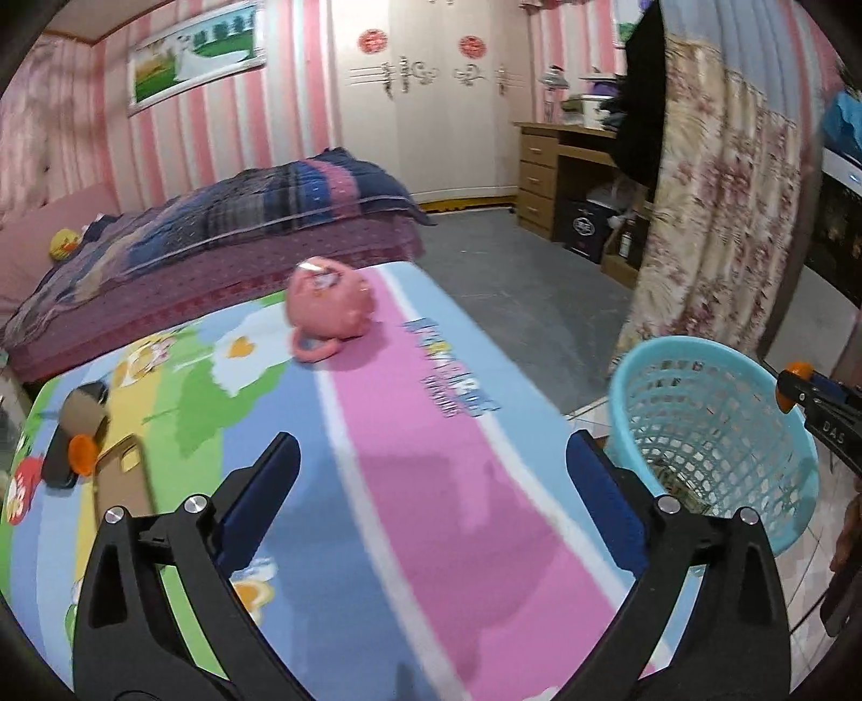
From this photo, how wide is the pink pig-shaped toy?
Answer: 8.9 centimeters.
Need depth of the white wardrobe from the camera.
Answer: 199.2 centimeters.
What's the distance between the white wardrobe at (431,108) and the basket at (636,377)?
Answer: 244.9 centimeters.
